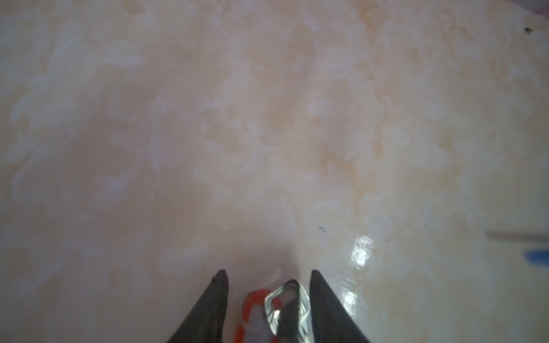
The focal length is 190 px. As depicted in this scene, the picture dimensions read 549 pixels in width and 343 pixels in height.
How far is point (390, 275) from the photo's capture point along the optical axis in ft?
0.373

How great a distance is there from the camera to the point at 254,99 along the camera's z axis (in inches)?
5.53

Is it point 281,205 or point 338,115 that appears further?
point 338,115

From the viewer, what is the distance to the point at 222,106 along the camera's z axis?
13.6 centimetres

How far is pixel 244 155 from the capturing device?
0.127m

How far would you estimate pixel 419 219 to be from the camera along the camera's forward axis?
126mm

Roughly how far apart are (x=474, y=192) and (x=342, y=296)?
120mm

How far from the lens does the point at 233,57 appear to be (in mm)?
150

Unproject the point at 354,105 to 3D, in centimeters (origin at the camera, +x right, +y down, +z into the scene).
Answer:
(6.7, -4.8, 14.8)

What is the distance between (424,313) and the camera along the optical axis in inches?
4.31

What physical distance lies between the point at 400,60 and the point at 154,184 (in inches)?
8.43

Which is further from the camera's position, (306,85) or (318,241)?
(306,85)

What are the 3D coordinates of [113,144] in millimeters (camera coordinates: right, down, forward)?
(-96, -16, 120)

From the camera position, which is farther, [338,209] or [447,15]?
[447,15]

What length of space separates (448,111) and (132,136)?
237 mm

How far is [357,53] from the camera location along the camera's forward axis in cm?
16.4

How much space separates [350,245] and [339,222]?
14 mm
